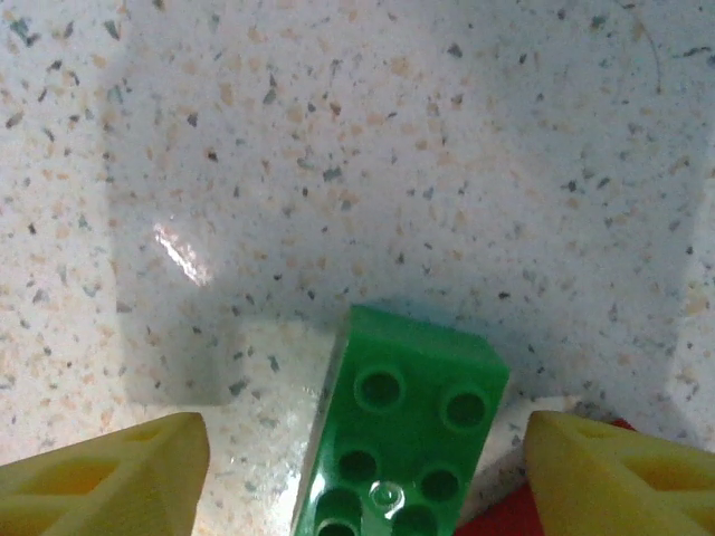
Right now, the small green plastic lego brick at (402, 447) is 0.011m from the gripper tips.
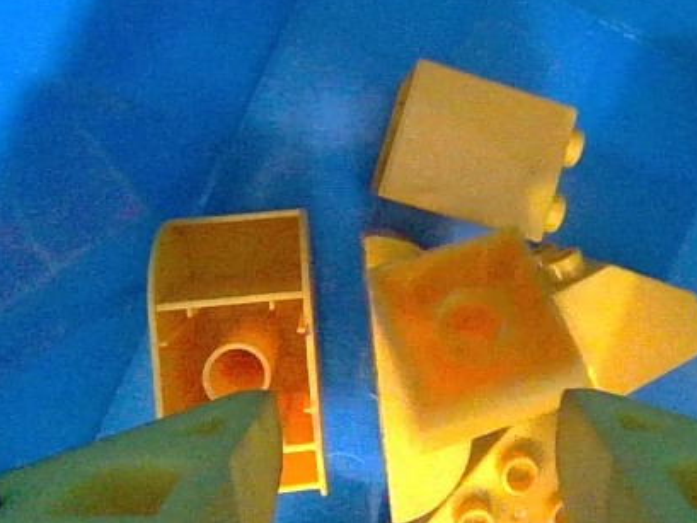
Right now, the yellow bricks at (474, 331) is 0.029m from the gripper tips.
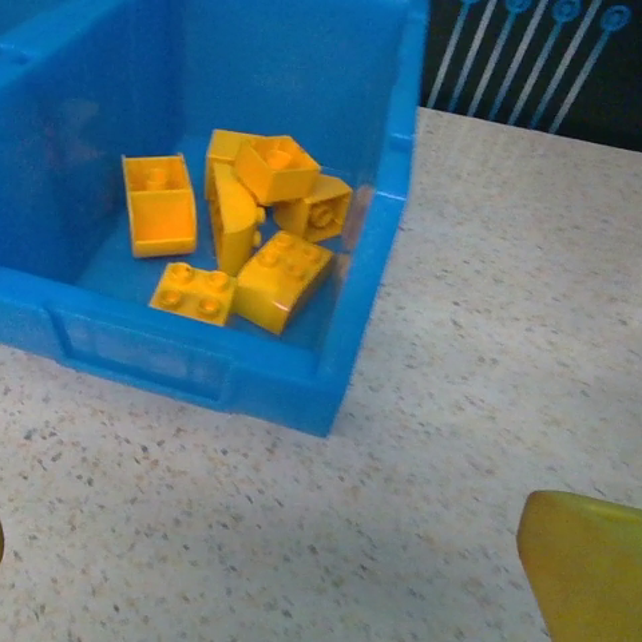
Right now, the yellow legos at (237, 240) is 0.189m from the gripper tips.
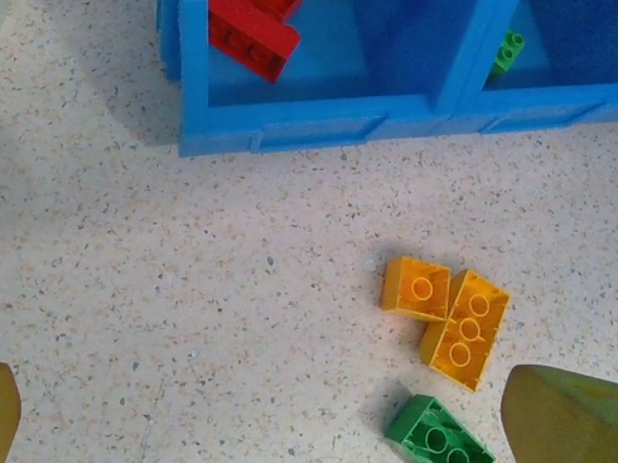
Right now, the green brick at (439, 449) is 0.216m from the gripper tips.
